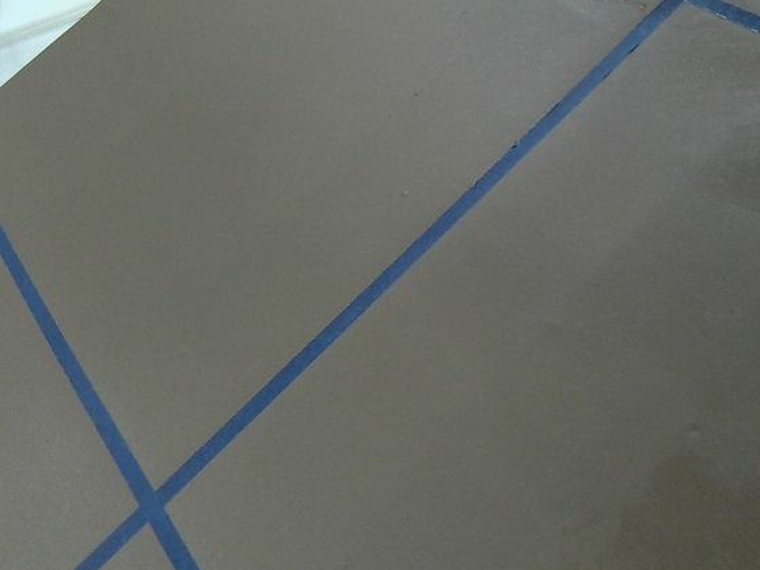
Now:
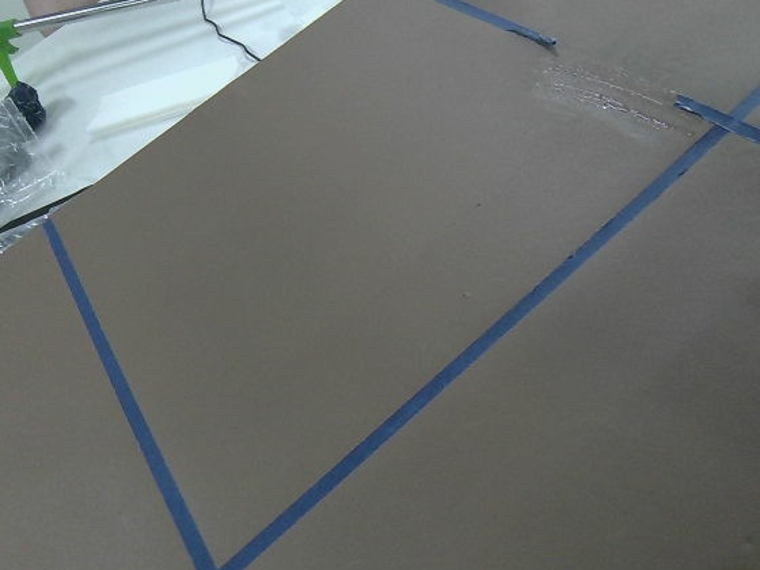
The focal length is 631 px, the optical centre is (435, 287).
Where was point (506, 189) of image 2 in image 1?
[445, 75]
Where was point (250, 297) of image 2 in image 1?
[172, 207]
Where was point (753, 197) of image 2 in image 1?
[707, 72]
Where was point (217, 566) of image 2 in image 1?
[154, 488]
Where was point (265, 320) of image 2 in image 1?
[190, 231]
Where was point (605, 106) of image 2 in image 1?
out of view
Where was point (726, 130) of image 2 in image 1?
[680, 1]
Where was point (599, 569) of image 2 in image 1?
[544, 465]
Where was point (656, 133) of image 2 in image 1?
[605, 7]
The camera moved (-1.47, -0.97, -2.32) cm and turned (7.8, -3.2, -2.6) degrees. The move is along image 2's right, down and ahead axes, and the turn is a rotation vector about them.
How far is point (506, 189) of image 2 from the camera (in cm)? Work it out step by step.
In image 1: (445, 75)
Lens distortion: small
Corrected for the turn = (445, 75) rotated by (-7.8, 3.2, 2.6) degrees = (487, 168)
Disparity in y = 168 - 189 = -21 px
Pixels from centre = 168 - 287 = -119 px
Depth = (focal length * move down - pixels from centre * move ahead) / disparity = (631 * (-0.97) - (-119) * (-2.32)) / (-21) = (-612.07 - 276.08) / (-21) = -888.15 / (-21) = 42.3 cm
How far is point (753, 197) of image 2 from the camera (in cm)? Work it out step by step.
In image 1: (707, 72)
Lens distortion: small
Corrected for the turn = (707, 72) rotated by (-7.8, 3.2, 2.6) degrees = (747, 173)
Disparity in y = 173 - 197 = -24 px
Pixels from centre = 173 - 287 = -114 px
Depth = (focal length * move down - pixels from centre * move ahead) / disparity = (631 * (-0.97) - (-114) * (-2.32)) / (-24) = (-612.07 - 264.48) / (-24) = -876.55 / (-24) = 36.5 cm
